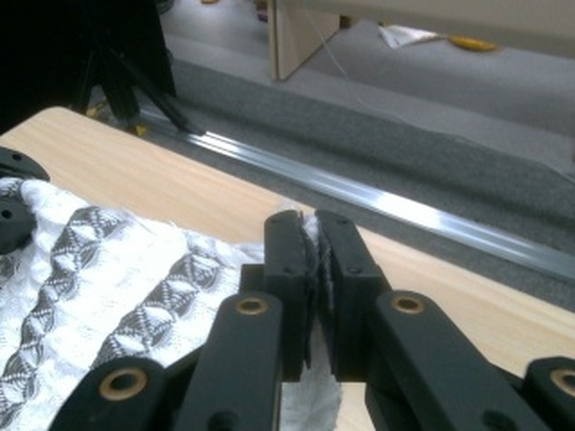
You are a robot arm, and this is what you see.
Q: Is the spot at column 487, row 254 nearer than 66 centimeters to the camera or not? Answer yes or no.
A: no
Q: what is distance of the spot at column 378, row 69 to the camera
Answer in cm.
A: 173.2 centimeters
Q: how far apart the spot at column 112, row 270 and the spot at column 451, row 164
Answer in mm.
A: 1398 millimeters
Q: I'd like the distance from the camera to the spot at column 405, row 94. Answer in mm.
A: 1602 millimeters
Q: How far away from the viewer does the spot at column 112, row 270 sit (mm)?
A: 92 millimeters
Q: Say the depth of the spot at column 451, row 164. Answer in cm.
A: 134.3 centimeters
